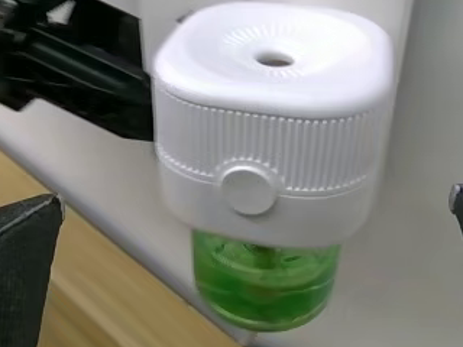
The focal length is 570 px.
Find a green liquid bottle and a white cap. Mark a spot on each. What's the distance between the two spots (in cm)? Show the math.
Green liquid bottle: pixel (242, 278), depth ≈ 17.0 cm
White cap: pixel (274, 93), depth ≈ 12.2 cm
Gap across the image ≈ 5.1 cm
Depth gap = 17.0 - 12.2 = 4.8 cm
Distance = √(gap across the image² + depth gap²) = √(5.1² + 4.8²) = 7.0 cm
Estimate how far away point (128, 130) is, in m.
0.21
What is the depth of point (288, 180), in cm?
12.9
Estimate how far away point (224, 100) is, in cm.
12.3
